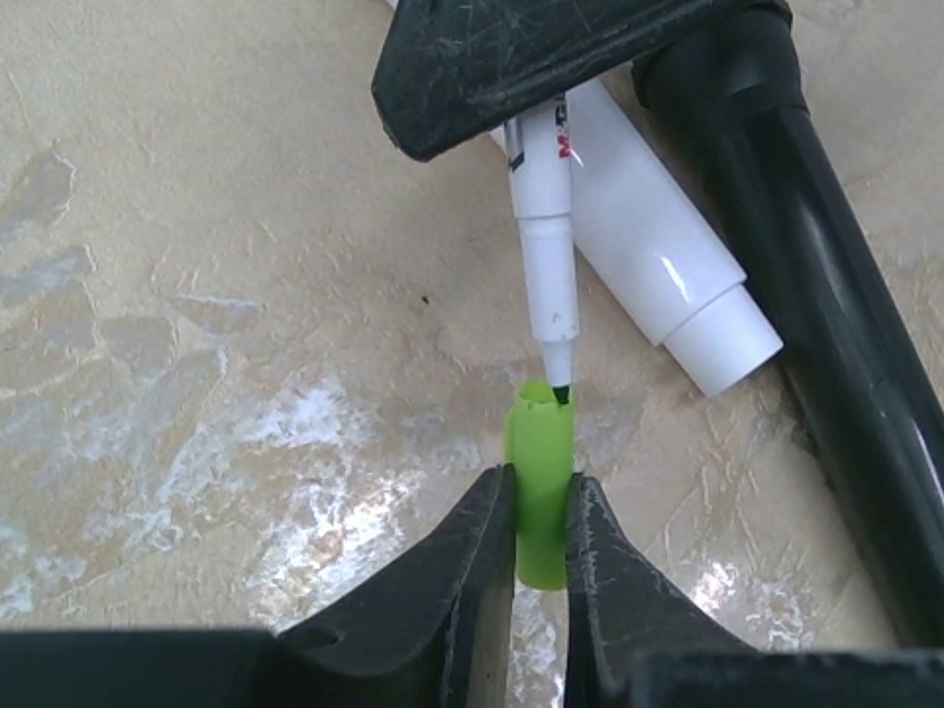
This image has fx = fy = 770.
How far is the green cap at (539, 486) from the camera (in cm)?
15.2
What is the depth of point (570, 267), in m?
0.126
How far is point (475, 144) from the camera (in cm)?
22.8
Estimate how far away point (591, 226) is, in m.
0.202
